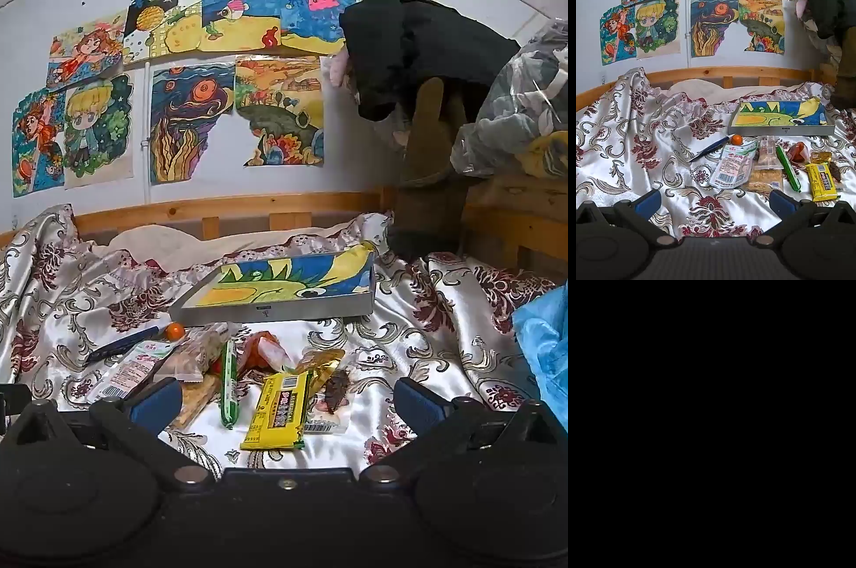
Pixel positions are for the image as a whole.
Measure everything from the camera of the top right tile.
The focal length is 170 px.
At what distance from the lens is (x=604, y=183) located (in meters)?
0.22

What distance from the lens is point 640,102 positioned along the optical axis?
0.63 m

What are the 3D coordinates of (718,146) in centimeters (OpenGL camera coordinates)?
(0.9, -2.0, -49.6)

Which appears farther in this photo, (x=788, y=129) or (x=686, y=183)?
(x=788, y=129)

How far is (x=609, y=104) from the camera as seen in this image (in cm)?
47.9

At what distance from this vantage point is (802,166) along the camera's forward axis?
1.250ft

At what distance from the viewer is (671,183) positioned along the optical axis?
0.33 m

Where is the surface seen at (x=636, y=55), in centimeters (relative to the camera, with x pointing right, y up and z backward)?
(-44.9, 49.0, -80.3)

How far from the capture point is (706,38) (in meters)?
0.79

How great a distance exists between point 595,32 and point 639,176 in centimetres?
103.4

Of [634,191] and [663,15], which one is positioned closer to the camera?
[634,191]

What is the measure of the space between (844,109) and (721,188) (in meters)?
0.56

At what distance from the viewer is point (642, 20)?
71.2 centimetres

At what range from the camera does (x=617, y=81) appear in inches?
23.40

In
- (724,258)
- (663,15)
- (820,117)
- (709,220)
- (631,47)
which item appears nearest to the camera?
(724,258)

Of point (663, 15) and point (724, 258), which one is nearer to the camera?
point (724, 258)

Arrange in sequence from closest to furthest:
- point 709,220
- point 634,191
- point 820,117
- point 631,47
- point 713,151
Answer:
point 709,220, point 634,191, point 713,151, point 820,117, point 631,47

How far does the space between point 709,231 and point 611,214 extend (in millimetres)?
180

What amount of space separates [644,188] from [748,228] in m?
0.21

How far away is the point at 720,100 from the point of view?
0.79 meters

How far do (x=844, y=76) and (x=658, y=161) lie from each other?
2.200ft

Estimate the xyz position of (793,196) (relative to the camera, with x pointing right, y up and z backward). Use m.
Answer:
(0.153, -0.111, -0.297)

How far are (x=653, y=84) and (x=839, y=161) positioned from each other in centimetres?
87.7
